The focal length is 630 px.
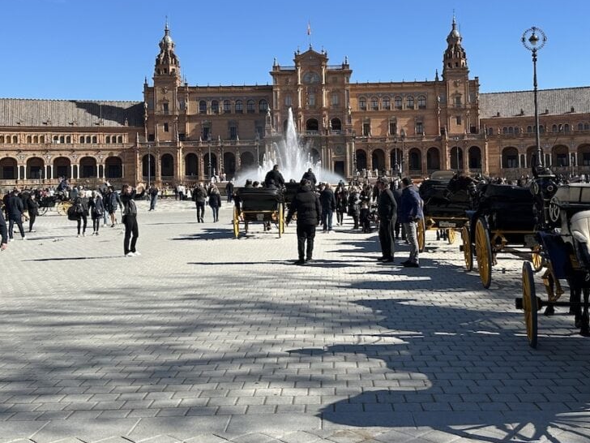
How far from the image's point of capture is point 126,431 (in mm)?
4189

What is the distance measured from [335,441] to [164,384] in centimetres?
191

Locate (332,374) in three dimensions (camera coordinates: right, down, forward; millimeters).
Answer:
(326, 1317, 5388)

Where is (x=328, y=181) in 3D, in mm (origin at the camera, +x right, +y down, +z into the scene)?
(3572, -4237, 66193)

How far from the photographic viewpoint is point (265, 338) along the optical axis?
22.4 ft

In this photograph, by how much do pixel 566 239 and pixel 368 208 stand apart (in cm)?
1668

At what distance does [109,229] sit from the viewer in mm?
27568

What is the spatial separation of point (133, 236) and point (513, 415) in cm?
1289

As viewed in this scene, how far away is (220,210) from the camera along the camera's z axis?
42420 mm

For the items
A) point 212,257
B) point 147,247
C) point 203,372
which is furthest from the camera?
point 147,247

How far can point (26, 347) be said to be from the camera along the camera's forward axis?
6.69m

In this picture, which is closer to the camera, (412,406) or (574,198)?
(412,406)

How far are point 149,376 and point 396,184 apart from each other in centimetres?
1800

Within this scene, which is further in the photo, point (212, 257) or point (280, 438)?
point (212, 257)

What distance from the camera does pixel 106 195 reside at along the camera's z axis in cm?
3295

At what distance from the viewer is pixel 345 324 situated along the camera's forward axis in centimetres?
745

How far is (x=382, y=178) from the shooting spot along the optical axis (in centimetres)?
1586

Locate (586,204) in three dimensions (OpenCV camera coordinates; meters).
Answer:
(3.43, -0.20, 7.28)

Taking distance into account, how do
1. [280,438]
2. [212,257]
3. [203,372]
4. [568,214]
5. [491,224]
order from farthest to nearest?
[212,257]
[491,224]
[568,214]
[203,372]
[280,438]

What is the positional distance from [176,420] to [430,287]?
257 inches

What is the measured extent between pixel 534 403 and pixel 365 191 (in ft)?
72.6

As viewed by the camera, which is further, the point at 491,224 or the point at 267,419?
the point at 491,224

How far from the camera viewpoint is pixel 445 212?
14426mm
